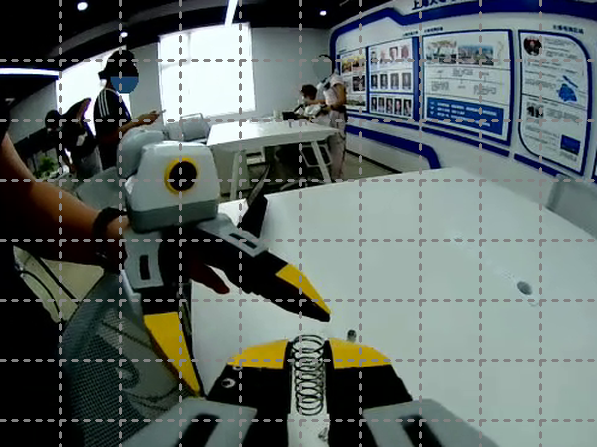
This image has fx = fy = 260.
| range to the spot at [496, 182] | 1.82 meters. |
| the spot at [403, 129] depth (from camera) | 2.97 meters. |
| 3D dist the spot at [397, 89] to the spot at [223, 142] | 2.33 meters. |
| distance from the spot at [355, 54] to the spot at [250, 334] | 4.34 meters. |
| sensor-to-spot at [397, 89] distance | 2.82 meters. |
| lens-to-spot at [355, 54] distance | 3.42 meters. |
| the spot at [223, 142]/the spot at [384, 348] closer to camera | The spot at [384, 348]. |
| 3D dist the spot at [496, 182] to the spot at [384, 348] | 2.34 meters. |
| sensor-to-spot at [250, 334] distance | 0.36 meters. |
